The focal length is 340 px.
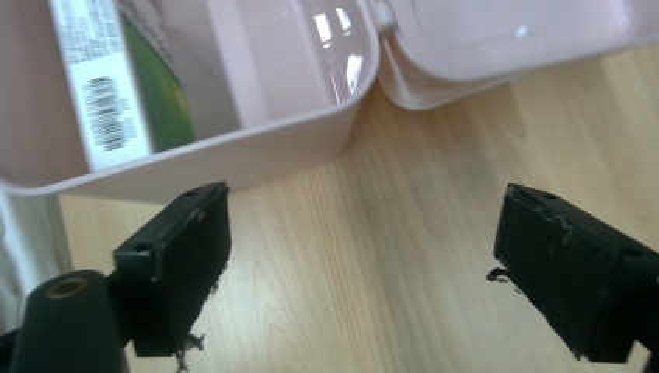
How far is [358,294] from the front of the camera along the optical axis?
9.30 inches

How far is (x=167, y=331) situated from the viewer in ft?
0.220

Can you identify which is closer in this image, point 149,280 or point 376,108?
point 149,280

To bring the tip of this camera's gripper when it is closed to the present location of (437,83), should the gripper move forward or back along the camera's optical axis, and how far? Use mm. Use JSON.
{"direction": "forward", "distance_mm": 32}

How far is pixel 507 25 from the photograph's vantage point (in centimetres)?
16.3

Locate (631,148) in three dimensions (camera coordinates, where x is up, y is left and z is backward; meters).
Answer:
(0.029, -0.225, -0.248)

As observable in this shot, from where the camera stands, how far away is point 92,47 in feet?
0.508

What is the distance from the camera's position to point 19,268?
250 mm

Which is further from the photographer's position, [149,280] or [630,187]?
[630,187]

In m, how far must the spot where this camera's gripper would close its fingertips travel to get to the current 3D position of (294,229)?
0.135

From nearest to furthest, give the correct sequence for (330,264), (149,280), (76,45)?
1. (149,280)
2. (76,45)
3. (330,264)

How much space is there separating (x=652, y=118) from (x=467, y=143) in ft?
0.461

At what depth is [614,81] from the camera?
253 mm

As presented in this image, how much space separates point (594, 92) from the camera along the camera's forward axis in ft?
0.828

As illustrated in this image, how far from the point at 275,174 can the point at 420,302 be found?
5.30 inches

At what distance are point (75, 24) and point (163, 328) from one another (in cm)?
16.2

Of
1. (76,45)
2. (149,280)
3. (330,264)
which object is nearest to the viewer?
(149,280)

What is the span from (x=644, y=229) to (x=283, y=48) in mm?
294

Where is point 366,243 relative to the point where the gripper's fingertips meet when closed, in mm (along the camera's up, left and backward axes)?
(-31, -18, -128)

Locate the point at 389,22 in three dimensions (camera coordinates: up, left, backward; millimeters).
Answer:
(64, -24, -130)

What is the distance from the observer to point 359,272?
0.781 ft

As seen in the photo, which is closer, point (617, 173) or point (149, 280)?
point (149, 280)

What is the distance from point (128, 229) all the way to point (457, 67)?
236mm

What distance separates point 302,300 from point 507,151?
18.4cm

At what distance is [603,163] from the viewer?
24.6 centimetres

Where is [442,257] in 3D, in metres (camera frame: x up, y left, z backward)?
(-0.050, -0.081, -0.239)

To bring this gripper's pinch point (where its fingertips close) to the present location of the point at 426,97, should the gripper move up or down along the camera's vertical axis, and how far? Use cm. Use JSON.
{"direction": "up", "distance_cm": 5.1}
